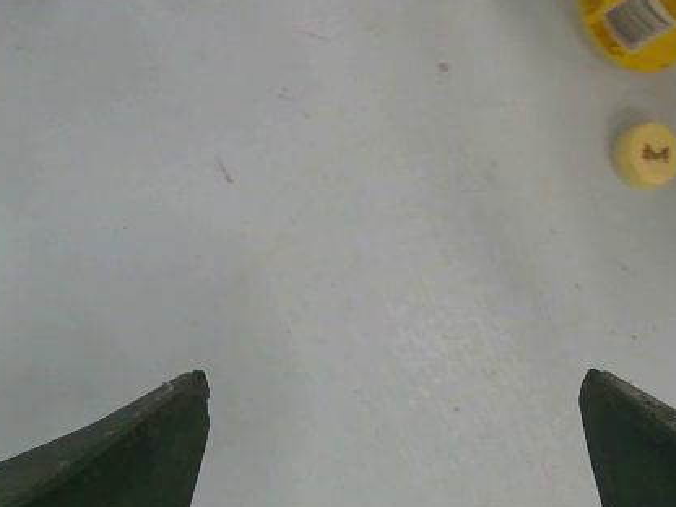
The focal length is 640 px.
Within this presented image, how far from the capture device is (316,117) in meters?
0.27

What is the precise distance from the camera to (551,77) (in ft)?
0.96

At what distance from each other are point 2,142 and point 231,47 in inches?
3.53

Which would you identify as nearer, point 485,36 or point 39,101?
point 39,101

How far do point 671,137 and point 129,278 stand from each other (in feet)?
0.82

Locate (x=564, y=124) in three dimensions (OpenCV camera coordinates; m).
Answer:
(0.106, -0.060, 0.292)

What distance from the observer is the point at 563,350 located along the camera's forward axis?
0.28 m

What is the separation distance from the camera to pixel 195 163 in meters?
0.25

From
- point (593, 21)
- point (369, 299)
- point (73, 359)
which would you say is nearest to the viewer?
point (73, 359)

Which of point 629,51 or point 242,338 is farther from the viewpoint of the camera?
point 629,51

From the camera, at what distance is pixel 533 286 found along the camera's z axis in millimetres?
281

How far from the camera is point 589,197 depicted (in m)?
0.29

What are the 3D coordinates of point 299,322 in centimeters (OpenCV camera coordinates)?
(-1.5, 2.8, 25.6)

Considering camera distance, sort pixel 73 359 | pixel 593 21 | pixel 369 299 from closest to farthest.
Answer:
pixel 73 359
pixel 369 299
pixel 593 21

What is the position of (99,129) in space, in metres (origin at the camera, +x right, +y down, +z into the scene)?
(-0.087, -0.045, 0.247)

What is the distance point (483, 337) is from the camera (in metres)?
0.27

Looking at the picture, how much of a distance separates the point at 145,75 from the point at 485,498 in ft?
0.72

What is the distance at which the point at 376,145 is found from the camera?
27.1 cm

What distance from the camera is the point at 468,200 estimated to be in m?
0.28

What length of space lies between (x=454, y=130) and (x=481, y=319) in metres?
0.08

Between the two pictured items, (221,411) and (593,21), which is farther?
(593,21)

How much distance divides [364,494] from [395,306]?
7.9 centimetres

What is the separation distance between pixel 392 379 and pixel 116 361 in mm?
107
